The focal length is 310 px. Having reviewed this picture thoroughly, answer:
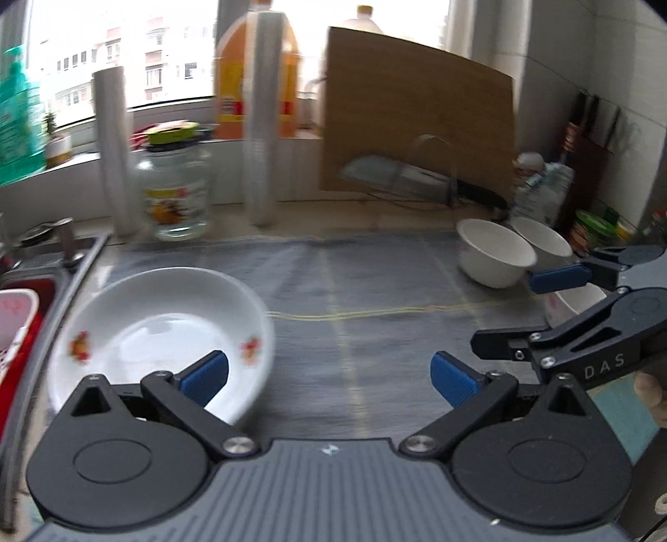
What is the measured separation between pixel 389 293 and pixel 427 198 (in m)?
0.20

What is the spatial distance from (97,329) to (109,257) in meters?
0.18

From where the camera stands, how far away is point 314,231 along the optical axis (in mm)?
437

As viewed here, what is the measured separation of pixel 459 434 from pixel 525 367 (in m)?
0.27

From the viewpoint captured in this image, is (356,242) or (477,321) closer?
(477,321)

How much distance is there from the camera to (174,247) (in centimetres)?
36.6

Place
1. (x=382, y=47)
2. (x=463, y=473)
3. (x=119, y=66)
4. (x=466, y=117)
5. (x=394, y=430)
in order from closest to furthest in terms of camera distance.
(x=463, y=473) → (x=394, y=430) → (x=119, y=66) → (x=382, y=47) → (x=466, y=117)

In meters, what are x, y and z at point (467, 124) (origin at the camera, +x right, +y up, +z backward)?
(0.228, 0.257, -0.432)

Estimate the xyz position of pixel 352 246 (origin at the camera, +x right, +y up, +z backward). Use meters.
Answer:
(0.029, 0.044, -0.412)

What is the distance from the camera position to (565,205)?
0.51m

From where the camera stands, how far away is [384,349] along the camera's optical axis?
275mm

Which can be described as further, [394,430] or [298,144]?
[298,144]

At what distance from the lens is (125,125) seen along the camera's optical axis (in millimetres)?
319

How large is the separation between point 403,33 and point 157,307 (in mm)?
702

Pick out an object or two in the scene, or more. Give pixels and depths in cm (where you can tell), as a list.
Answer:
- orange oil jug (238, 71): 37.6 cm
- wooden board (417, 121): 41.4 cm
- glass jar (177, 188)
- bowls (494, 257)

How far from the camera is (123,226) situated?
0.39m

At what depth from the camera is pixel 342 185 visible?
0.42m

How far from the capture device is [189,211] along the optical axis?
1.229 feet
